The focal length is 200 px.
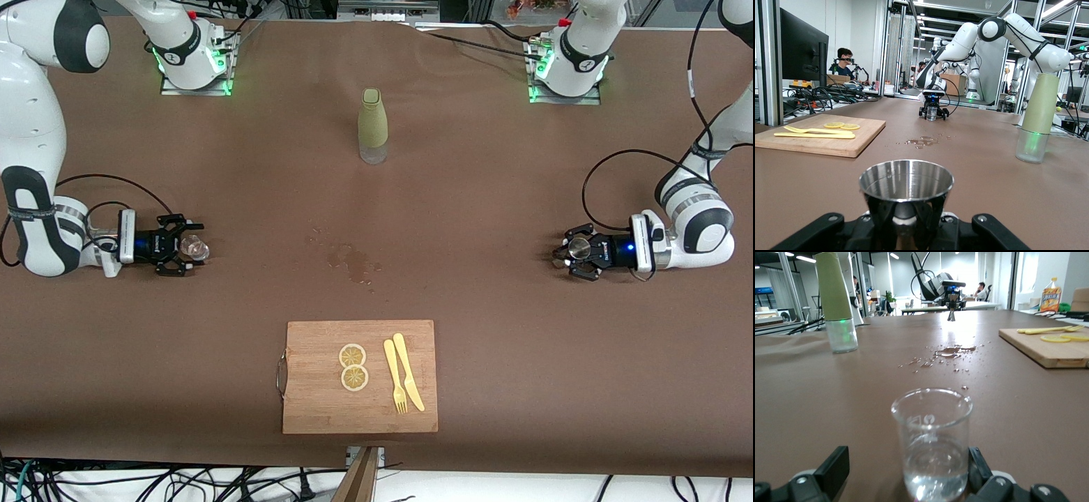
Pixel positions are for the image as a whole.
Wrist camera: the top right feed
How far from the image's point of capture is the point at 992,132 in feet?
2.904

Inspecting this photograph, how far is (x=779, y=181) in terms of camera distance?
1.029ft

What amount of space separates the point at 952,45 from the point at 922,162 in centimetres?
106.0

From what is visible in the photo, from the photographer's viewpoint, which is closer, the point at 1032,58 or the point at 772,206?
the point at 772,206

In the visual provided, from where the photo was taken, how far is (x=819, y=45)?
118.8 cm

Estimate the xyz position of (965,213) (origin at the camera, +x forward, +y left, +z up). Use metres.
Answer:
(0.296, -0.062, -0.127)

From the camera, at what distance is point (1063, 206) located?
34.7 cm

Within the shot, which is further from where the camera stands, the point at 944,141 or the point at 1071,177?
the point at 944,141

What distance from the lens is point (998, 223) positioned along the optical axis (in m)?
0.096

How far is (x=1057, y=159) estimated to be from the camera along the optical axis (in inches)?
24.33

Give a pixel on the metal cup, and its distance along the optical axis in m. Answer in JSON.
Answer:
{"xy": [906, 179], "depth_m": 0.135}

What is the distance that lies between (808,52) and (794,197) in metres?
1.132

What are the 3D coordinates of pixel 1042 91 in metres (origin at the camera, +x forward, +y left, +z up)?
(0.522, -0.308, 0.092)

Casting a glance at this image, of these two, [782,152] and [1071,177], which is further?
[1071,177]

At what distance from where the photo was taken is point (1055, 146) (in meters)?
0.781

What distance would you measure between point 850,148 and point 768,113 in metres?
0.286

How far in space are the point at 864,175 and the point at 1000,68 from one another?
8.711ft

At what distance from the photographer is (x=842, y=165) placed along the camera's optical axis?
395 mm
